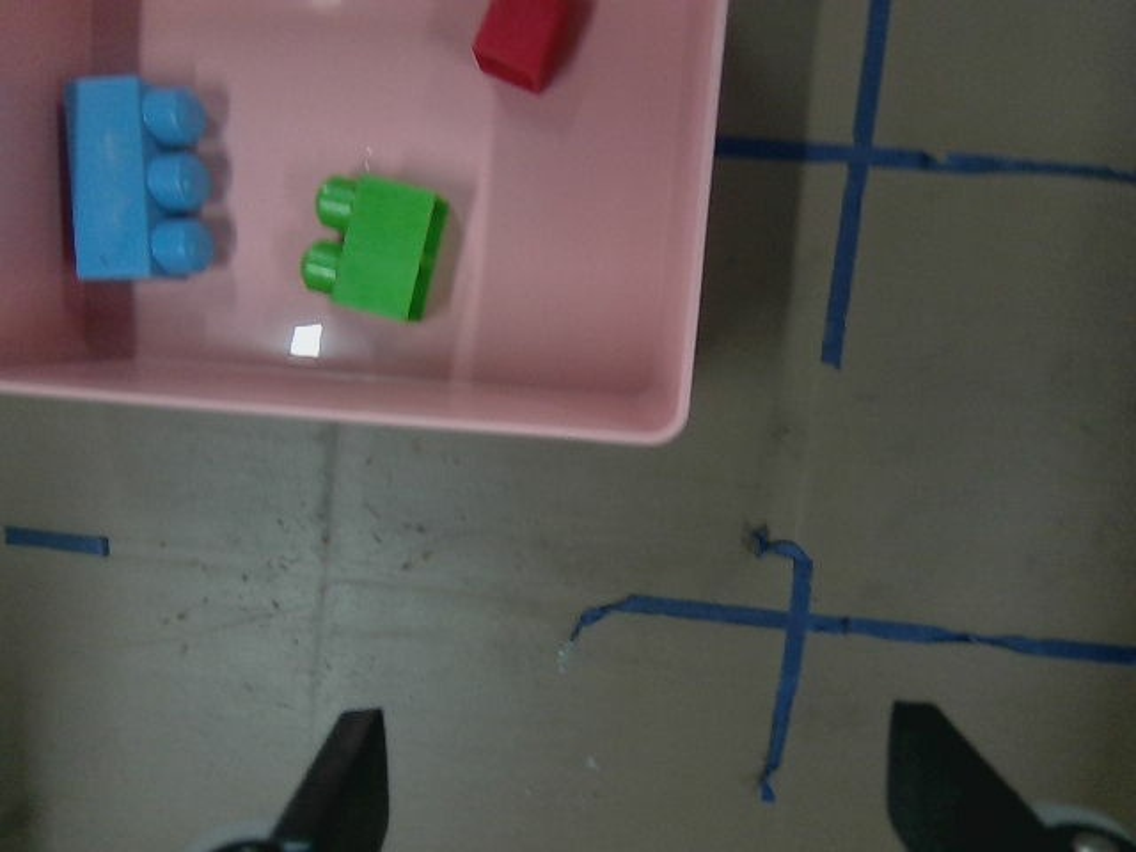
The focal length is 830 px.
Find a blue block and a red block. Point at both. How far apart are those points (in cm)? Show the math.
Blue block: pixel (139, 187), depth ≈ 39.1 cm
Red block: pixel (519, 43), depth ≈ 37.7 cm
Offset across the image ≈ 19.1 cm
Depth offset = 39.1 − 37.7 = 1.4 cm
Distance = √(offset across the image² + depth offset²) = √(19.1² + 1.4²) = 19.2 cm
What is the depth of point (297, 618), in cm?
44.8
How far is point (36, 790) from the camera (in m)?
0.471
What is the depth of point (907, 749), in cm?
13.6
